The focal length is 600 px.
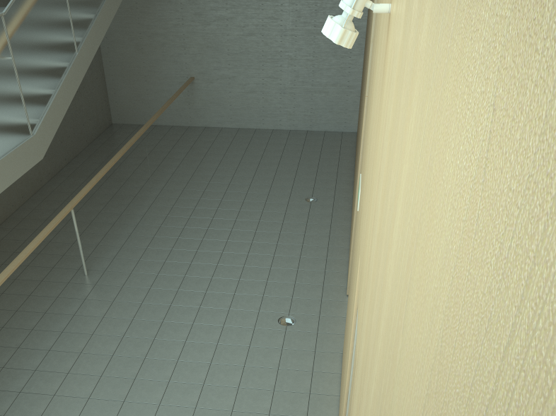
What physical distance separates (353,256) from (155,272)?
3.13 meters

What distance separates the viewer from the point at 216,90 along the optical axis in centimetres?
1211

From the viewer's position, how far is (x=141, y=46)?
472 inches

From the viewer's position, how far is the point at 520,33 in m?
0.39

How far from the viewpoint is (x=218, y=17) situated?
459 inches

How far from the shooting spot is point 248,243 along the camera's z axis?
7866mm

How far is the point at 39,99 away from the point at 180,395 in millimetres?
3305

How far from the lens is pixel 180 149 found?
1119 cm

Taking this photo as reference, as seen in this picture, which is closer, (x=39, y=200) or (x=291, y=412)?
(x=291, y=412)

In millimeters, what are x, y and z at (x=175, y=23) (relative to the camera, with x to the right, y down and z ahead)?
(-1779, -3034, 11775)

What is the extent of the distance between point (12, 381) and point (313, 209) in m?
4.87

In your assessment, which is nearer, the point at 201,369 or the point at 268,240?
the point at 201,369

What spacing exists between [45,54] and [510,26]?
22.3 feet

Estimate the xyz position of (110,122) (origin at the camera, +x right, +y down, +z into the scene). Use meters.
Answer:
(-3.22, -1.56, 12.49)

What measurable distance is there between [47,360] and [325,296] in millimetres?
2991

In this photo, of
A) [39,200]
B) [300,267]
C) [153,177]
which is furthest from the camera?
[153,177]

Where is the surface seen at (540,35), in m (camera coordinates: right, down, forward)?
(0.13, -0.08, 0.35)

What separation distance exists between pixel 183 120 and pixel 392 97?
11065 mm

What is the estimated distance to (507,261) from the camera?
0.34 metres

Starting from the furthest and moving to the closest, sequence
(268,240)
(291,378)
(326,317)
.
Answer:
1. (268,240)
2. (326,317)
3. (291,378)

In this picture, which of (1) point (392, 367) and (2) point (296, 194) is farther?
(2) point (296, 194)

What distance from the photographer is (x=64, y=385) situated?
5.21 metres

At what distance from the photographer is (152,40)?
11925 millimetres
